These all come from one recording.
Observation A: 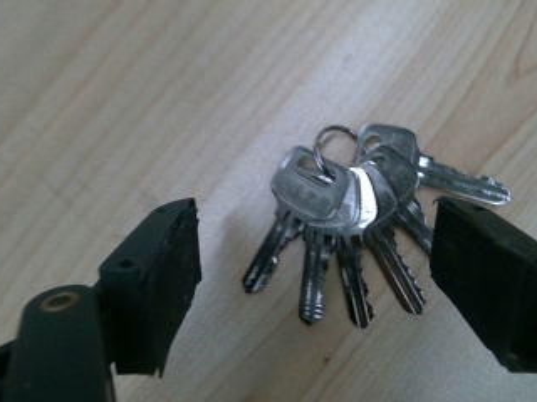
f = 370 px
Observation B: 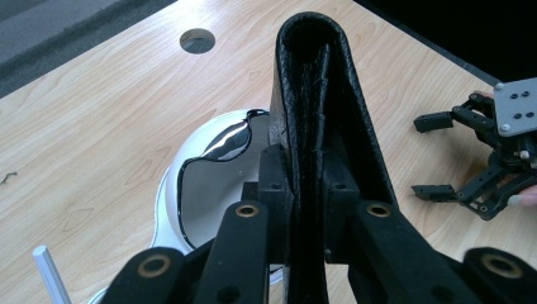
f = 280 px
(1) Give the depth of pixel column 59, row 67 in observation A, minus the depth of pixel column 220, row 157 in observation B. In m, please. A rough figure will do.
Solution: -0.05
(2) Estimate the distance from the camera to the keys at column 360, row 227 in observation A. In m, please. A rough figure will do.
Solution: 0.12
